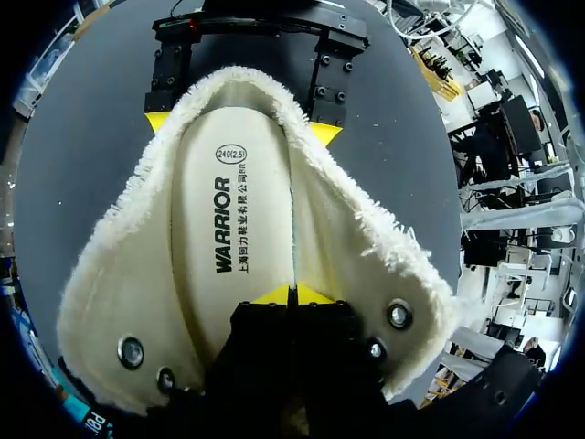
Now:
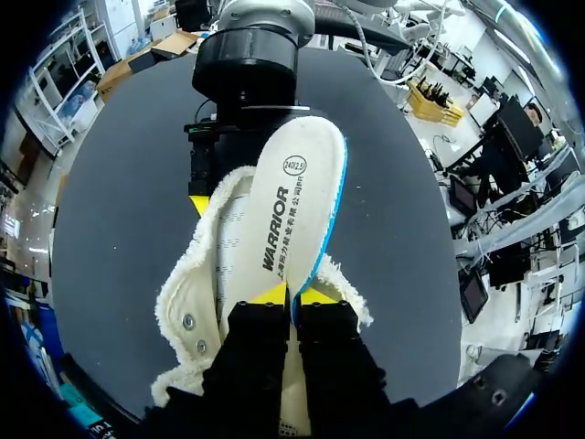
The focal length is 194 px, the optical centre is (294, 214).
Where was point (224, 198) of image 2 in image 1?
[195, 110]
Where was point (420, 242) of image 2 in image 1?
[433, 205]
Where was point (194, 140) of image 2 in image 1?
[163, 38]
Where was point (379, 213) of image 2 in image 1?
[397, 162]
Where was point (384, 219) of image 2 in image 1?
[401, 169]
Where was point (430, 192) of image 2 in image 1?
[444, 153]
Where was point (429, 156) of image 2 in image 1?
hidden
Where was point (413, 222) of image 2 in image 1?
[428, 181]
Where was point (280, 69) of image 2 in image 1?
moved
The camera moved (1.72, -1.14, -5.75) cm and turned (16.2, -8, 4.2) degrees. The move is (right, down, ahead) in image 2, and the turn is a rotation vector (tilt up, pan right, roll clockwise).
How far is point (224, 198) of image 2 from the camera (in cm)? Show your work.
In image 1: (195, 110)
Lens distortion: too large to triangulate
Depth ≈ 14.9 cm
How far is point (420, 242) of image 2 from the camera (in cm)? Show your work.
In image 1: (433, 205)
Lens distortion: too large to triangulate
Depth ≈ 20.5 cm
